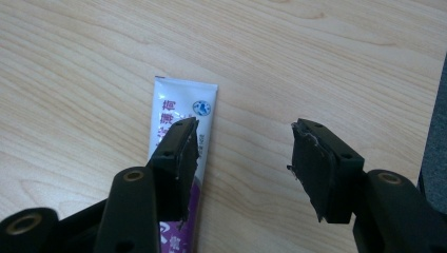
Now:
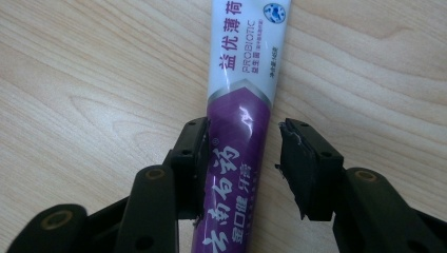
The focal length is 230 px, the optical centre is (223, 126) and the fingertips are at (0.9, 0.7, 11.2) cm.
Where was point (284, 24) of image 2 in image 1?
[210, 115]
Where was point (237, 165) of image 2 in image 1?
[168, 238]
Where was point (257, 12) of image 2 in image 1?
[188, 108]
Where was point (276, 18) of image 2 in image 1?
[203, 112]
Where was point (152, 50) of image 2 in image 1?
[103, 137]
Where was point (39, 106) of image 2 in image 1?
out of view
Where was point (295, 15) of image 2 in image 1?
[220, 107]
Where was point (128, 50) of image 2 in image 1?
[82, 137]
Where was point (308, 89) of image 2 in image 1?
[234, 164]
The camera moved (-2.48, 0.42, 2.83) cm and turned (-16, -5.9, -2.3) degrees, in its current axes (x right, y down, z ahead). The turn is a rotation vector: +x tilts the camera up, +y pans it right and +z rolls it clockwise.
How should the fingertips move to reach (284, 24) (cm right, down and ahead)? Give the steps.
In image 1: (210, 115)
Lens distortion: small
With the camera's turn undone = (210, 115) rotated by (16, 5.9, 2.3) degrees = (236, 48)
Parallax in x = 236 - 284 = -48 px
Pixels from centre = 236 - 223 = 13 px
Depth = (focal length * move right - pixels from centre * move ahead) / parallax = (230 * (-2.48) - 13 * 2.83) / (-48) = (-570.4 - 36.79) / (-48) = -607.19 / (-48) = 12.6 cm
Right of the camera = (x - centre x) * depth / focal length = (284 - 223) * 12.6 / 230 = 3.3 cm
Down from the camera = (y - centre y) * depth / focal length = (24 - 126) * 12.6 / 230 = -5.6 cm
From the fingertips = (right, down, depth) - fingertips = (3.3, -5.6, 12.6) - (0.9, 0.7, 11.2) = (2.4, -6.3, 1.4) cm
If I closed now, would that point be between the fingertips? no
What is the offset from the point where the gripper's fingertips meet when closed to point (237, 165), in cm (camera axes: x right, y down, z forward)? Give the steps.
In image 1: (168, 238)
Lens distortion: small
With the camera's turn undone = (168, 238) rotated by (16, 5.9, 2.3) degrees = (193, 164)
Parallax in x = 193 - 237 = -44 px
Pixels from centre = 193 - 223 = -30 px
Depth = (focal length * move right - pixels from centre * move ahead) / parallax = (230 * (-2.48) - (-30) * 2.83) / (-44) = (-570.4 - (-84.9)) / (-44) = -485.5 / (-44) = 11.0 cm
Right of the camera = (x - centre x) * depth / focal length = (237 - 223) * 11.0 / 230 = 0.7 cm
Down from the camera = (y - centre y) * depth / focal length = (165 - 126) * 11.0 / 230 = 1.9 cm
From the fingertips = (right, down, depth) - fingertips = (0.7, 1.9, 11.0) - (0.9, 0.7, 11.2) = (-0.2, 1.2, -0.2) cm
If I closed now, would that point be between the fingertips? maybe
